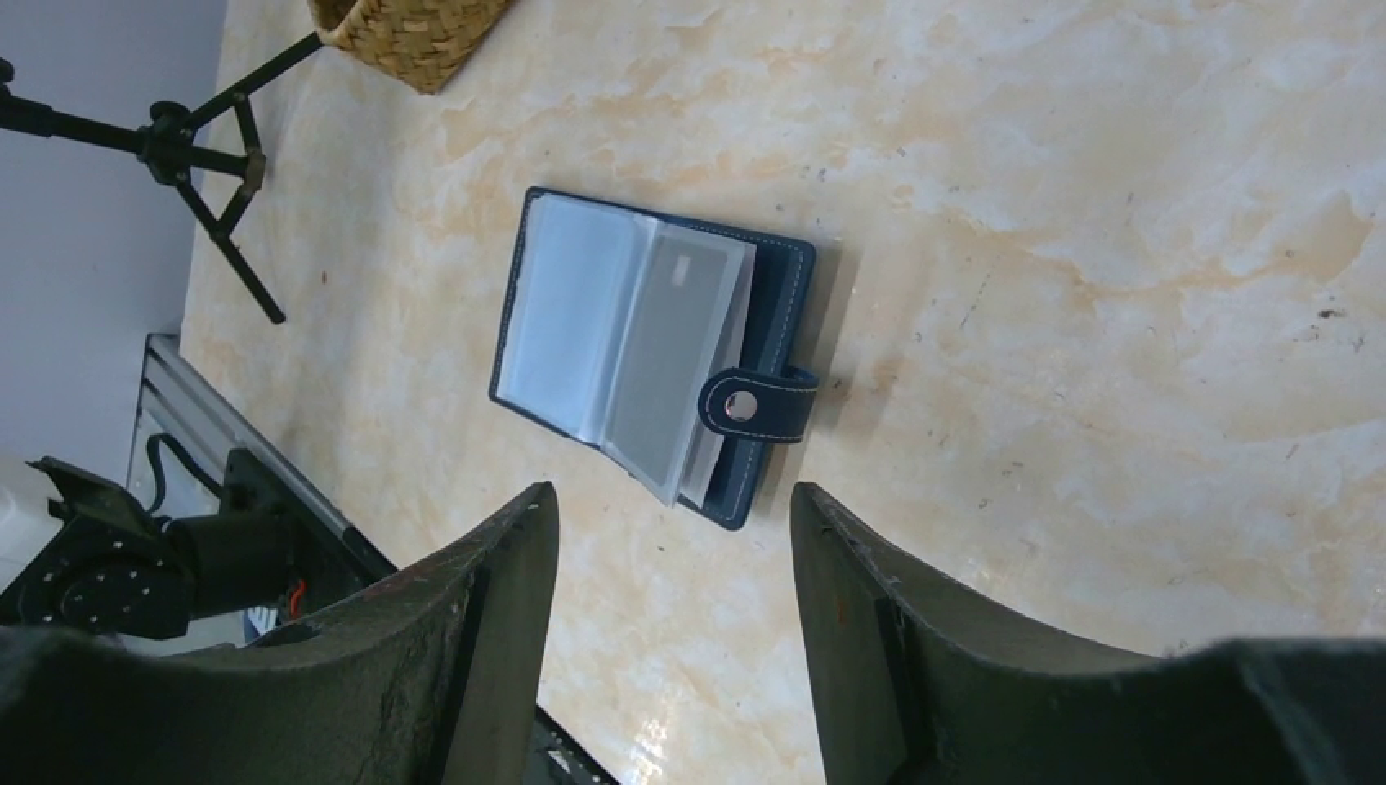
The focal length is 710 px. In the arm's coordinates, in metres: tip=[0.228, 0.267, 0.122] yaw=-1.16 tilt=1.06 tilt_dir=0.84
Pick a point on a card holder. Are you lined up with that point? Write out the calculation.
Card holder: at (757, 393)
Spot straight below the gripper: (874, 472)
Error right in the picture: about -0.024 m
Error up in the picture: about 0.026 m
Picture right, in the arm's axes = (cos(yaw), sin(yaw)) = (cos(-1.16), sin(-1.16)) = (0.399, -0.917)
Picture up, in the arm's axes = (-sin(yaw), cos(yaw)) = (0.917, 0.399)
Move = error right * picture right + error up * picture up = -0.024 * (0.399, -0.917) + 0.026 * (0.917, 0.399) = (0.014, 0.032) m
New position = tip + move = (0.228, 0.267) + (0.014, 0.032) = (0.242, 0.299) m
Distance to move = sqrt(0.014^2 + 0.032^2) = 0.035 m
Lined up (within 0.02 m)? 0.035 >= 0.02, so no
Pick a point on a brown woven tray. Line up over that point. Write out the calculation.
Brown woven tray: at (411, 36)
Spot straight below the gripper: (874, 472)
Error right in the picture: about -0.209 m
Error up in the picture: about 0.201 m
Picture right, in the arm's axes = (cos(yaw), sin(yaw)) = (cos(-1.16), sin(-1.16)) = (0.399, -0.917)
Picture up, in the arm's axes = (-sin(yaw), cos(yaw)) = (0.917, 0.399)
Move = error right * picture right + error up * picture up = -0.209 * (0.399, -0.917) + 0.201 * (0.917, 0.399) = (0.101, 0.272) m
New position = tip + move = (0.228, 0.267) + (0.101, 0.272) = (0.329, 0.539) m
Distance to move = sqrt(0.101^2 + 0.272^2) = 0.290 m
Lined up to begin with (within 0.02 m)? 0.290 >= 0.02, so no
